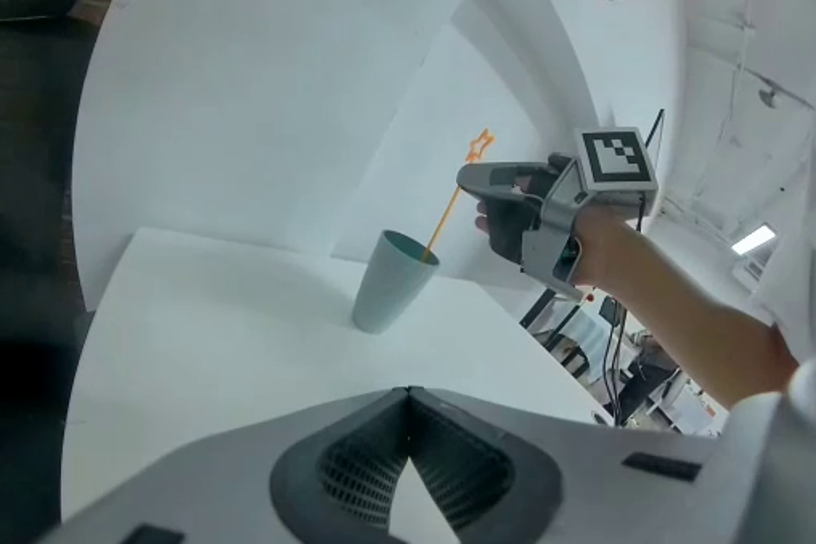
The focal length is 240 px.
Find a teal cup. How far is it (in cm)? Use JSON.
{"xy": [395, 280], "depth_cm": 27.3}
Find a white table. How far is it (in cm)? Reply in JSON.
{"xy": [206, 331], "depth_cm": 19.1}
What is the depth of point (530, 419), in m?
0.070
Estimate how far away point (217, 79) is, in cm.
19.7
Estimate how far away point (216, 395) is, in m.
0.152
